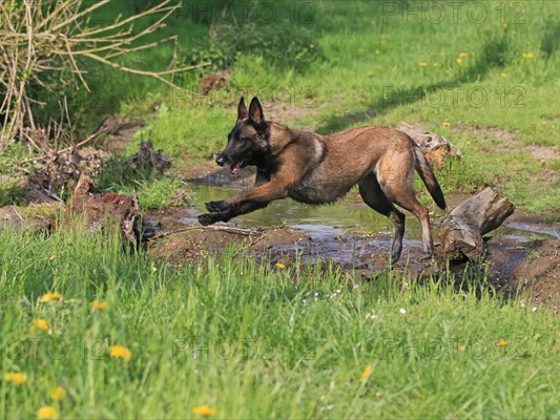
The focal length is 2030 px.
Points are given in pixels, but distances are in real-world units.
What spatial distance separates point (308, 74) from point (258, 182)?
46.6ft

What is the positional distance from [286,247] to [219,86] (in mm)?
12023

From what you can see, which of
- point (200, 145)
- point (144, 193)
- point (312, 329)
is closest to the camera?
point (312, 329)

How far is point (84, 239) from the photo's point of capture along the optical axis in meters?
15.3

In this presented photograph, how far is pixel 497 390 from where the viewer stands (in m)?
8.94

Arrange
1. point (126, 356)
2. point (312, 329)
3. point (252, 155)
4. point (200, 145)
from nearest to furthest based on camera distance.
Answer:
point (126, 356) → point (312, 329) → point (252, 155) → point (200, 145)

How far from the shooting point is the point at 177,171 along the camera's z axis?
2479cm

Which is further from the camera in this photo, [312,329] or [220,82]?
[220,82]

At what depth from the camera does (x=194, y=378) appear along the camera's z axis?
825cm

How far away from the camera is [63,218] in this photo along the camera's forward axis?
1746 centimetres

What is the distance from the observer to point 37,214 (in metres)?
18.3

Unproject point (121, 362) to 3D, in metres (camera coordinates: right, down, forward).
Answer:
(-0.66, 0.64, 8.50)

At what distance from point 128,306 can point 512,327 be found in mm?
2177

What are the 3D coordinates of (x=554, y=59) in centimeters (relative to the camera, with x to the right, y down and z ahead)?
(392, -215, 2906)

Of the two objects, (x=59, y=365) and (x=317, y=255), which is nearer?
(x=59, y=365)

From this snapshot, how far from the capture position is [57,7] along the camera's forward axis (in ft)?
73.2

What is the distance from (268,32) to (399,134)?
13.9 metres

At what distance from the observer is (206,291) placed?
33.5 ft

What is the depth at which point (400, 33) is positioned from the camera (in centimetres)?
3341

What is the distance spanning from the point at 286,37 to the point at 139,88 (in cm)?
277

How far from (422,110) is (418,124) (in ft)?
2.68

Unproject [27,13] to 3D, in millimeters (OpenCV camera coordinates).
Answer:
(-2645, -2067, 21322)

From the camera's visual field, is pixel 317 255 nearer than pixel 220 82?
Yes
